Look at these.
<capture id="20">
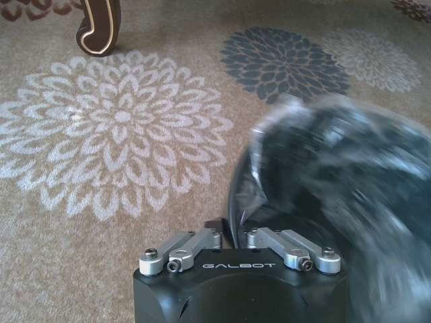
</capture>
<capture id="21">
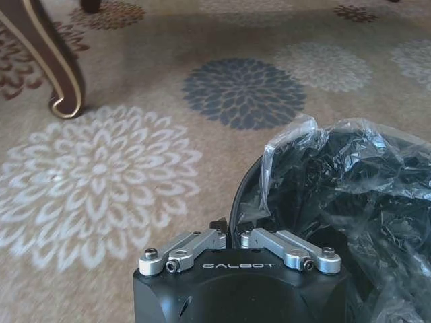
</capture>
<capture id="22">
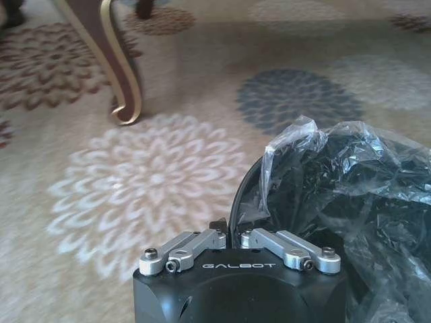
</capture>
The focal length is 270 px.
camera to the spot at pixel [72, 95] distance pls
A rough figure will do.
79 cm.
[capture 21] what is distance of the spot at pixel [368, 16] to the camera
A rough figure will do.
125 cm.
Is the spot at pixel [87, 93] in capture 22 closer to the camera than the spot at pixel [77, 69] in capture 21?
No.
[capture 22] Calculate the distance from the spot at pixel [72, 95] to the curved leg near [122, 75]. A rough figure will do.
29 cm.
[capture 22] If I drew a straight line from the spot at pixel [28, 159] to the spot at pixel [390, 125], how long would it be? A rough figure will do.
94 cm.
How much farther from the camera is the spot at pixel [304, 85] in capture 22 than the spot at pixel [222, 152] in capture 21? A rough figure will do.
21 cm.
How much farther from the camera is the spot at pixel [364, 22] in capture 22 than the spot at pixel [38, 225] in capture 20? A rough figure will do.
79 cm.
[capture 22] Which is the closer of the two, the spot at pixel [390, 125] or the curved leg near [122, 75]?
The curved leg near [122, 75].
